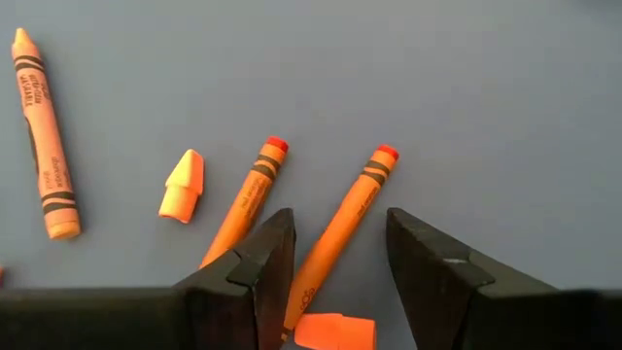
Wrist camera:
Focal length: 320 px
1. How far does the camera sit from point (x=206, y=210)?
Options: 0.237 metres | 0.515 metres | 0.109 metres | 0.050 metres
0.109 metres
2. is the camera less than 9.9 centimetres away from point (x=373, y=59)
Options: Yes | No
No
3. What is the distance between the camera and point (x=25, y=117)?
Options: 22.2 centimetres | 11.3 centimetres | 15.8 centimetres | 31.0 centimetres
11.3 centimetres
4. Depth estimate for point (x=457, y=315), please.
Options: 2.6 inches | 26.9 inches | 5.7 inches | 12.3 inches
2.6 inches
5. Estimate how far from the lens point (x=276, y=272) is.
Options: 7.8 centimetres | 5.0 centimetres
7.8 centimetres
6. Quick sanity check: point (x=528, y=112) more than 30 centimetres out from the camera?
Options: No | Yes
No
